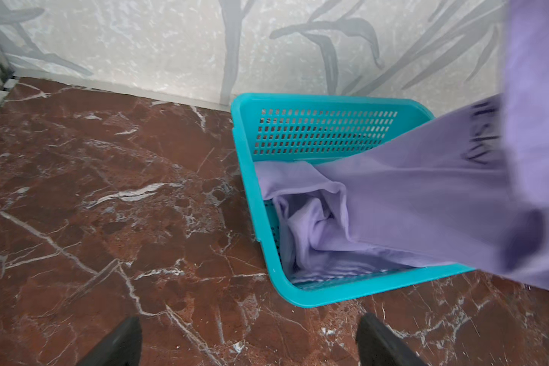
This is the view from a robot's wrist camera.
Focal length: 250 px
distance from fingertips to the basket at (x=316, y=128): 366 mm
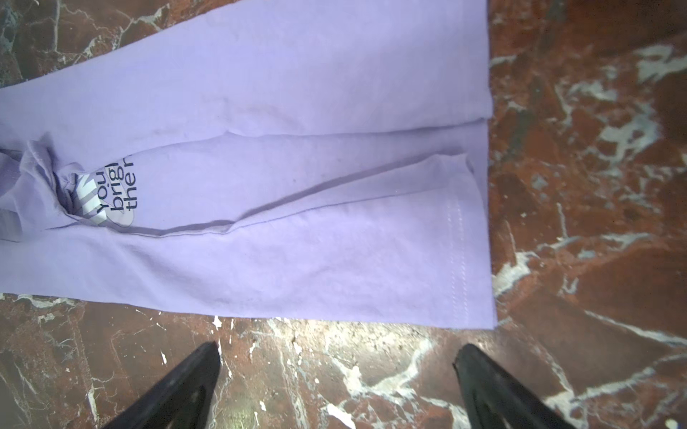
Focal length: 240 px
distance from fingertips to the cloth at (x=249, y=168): 153 mm
